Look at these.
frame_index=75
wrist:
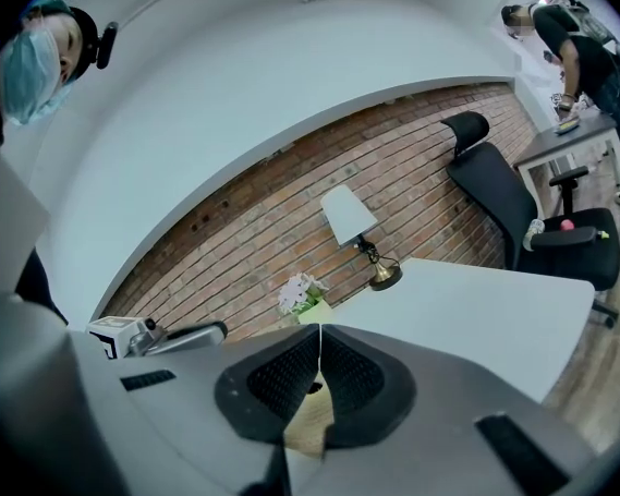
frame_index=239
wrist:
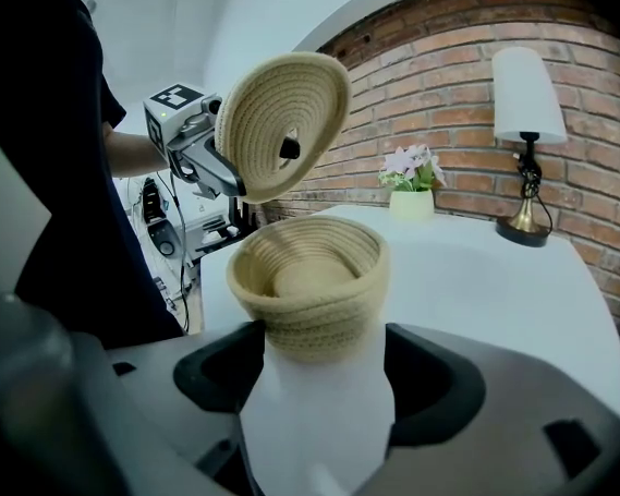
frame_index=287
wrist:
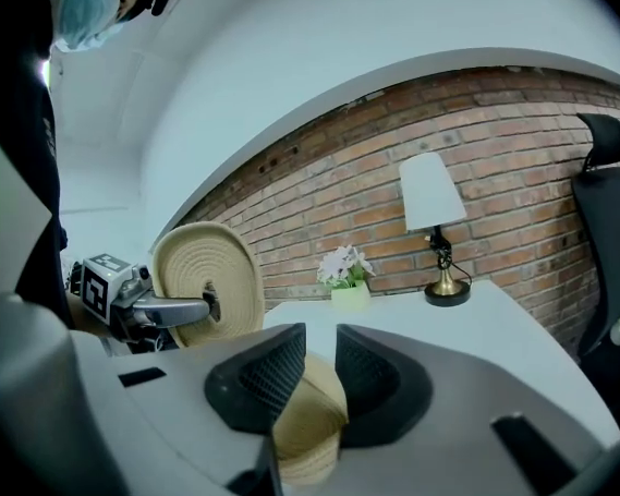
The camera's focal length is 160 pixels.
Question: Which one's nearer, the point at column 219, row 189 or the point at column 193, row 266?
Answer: point at column 193, row 266

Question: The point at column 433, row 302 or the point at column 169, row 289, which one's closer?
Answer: point at column 169, row 289

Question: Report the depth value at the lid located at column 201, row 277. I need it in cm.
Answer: 21.2

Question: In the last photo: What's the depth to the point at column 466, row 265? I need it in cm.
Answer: 38.9

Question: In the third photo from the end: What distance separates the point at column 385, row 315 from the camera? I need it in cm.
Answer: 39.8

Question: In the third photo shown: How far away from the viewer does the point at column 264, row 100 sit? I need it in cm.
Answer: 49.3

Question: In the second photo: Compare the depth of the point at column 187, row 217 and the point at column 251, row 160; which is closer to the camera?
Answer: point at column 251, row 160

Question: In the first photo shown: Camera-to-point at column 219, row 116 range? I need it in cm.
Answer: 53.9

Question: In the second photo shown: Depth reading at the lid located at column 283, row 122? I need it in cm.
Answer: 15.7

